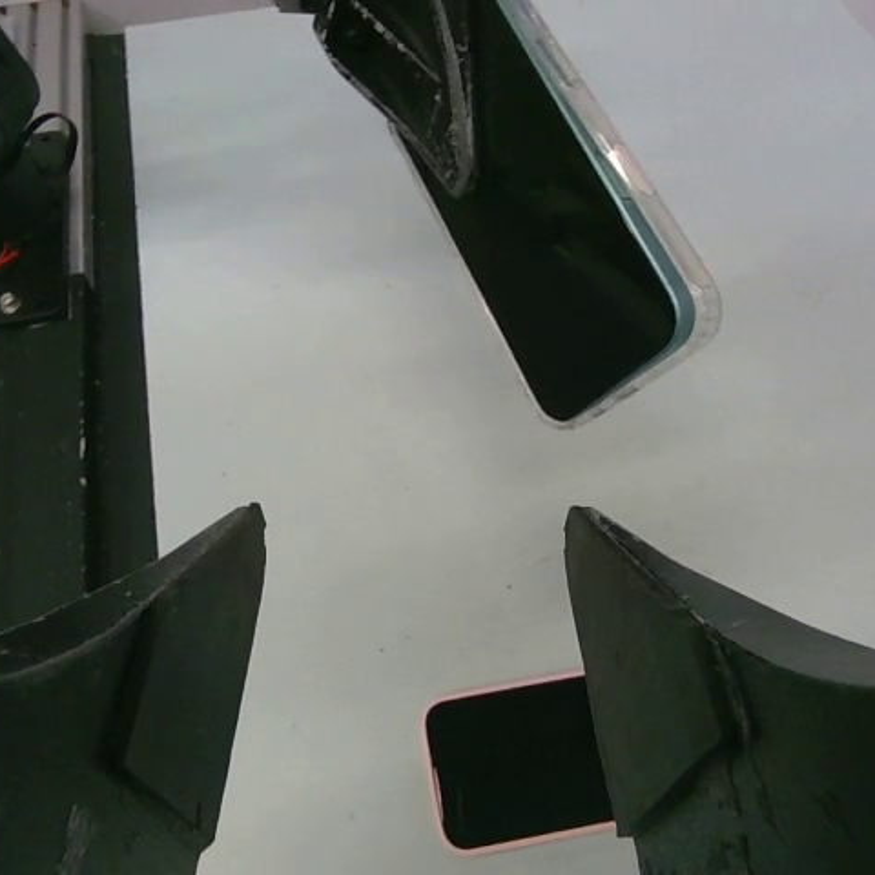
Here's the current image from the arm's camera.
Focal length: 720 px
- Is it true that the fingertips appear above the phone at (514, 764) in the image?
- yes
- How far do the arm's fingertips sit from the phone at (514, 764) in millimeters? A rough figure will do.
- 259 millimeters
